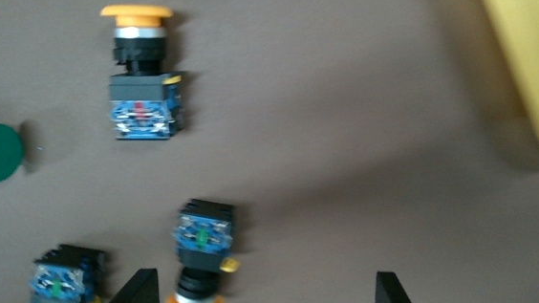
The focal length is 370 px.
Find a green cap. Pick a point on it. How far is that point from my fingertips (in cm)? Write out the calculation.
Where the fingertips would meet: pixel (270, 278), depth ~ 16.4 cm
Green cap: pixel (4, 146), depth ~ 23.6 cm
Forward = object depth - fingertip depth = 23.6 - 16.4 = 7.2 cm
Right of the fingertips ~ -17.6 cm
Down from the fingertips ~ -5.8 cm
Total distance = sqrt(forward**2 + right**2 + down**2) = sqrt(7.2**2 + (-17.6)**2 + (-5.8)**2) = 19.9 cm
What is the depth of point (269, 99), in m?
0.25
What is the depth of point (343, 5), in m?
0.24
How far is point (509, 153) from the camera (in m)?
0.25
